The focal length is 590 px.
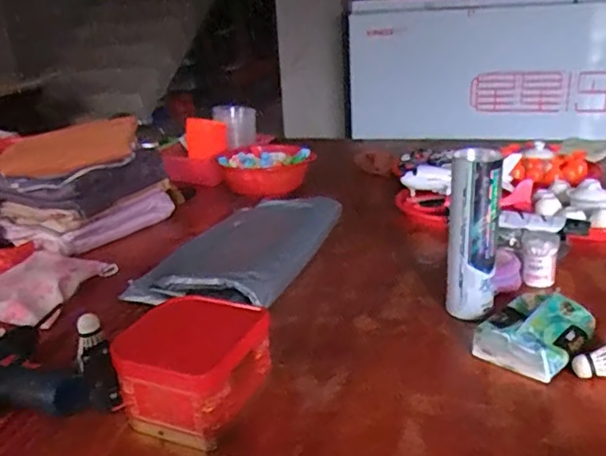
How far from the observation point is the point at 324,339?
0.81 m

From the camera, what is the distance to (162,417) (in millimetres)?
625

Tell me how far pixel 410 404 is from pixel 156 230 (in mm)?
768

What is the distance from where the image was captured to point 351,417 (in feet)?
2.15

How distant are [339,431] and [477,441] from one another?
144 millimetres

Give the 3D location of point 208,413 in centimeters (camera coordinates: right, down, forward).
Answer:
(-9.7, 18.9, 59.8)

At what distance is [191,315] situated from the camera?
2.286 ft

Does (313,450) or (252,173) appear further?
(252,173)

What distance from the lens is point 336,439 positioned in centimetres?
62.4

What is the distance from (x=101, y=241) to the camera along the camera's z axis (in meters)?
1.16

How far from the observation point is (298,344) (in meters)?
0.80

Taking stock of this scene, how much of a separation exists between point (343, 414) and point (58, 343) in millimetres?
453

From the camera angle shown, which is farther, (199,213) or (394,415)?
(199,213)

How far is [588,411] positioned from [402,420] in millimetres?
204

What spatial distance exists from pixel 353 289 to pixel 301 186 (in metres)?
0.43

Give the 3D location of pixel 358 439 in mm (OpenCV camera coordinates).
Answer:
(59, 223, 619)

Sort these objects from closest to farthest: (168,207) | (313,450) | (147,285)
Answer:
1. (313,450)
2. (147,285)
3. (168,207)

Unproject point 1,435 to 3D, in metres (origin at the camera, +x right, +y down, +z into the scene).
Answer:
(-0.336, 0.231, 0.653)

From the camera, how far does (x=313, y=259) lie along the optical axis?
1.06 meters

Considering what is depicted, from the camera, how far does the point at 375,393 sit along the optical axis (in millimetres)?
691

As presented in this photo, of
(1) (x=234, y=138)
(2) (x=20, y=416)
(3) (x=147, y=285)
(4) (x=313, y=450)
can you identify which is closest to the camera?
(4) (x=313, y=450)

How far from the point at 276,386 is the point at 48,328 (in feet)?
1.25
